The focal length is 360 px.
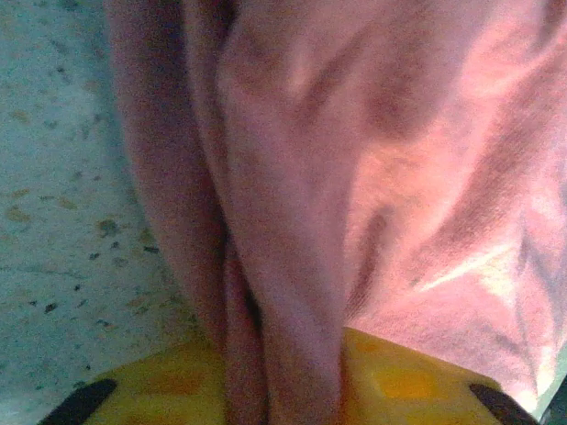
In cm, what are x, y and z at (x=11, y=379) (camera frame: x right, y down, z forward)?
(-5.1, 3.1, 6.6)

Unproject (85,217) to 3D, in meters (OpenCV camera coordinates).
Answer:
(-0.035, 0.001, 0.063)

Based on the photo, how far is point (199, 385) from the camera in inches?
2.55

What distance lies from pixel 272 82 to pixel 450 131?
0.06m

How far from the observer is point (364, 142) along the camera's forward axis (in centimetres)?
8.1

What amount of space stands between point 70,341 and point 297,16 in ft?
0.25

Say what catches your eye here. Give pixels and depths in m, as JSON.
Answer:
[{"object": "pink cloth", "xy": [377, 178], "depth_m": 0.087}]

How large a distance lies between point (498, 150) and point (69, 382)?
132 mm

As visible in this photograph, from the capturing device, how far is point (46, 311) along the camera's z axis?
65 millimetres

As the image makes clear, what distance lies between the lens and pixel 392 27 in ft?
0.24

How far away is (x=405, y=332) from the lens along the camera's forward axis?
4.49 inches

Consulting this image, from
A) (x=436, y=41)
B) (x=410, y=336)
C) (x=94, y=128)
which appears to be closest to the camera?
(x=94, y=128)

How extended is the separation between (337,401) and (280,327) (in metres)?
0.02

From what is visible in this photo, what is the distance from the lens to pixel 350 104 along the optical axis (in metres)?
0.07

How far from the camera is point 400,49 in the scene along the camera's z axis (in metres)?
0.08

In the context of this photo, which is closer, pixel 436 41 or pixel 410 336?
pixel 436 41

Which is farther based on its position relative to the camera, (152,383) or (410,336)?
(410,336)

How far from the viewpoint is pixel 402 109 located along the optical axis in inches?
3.22
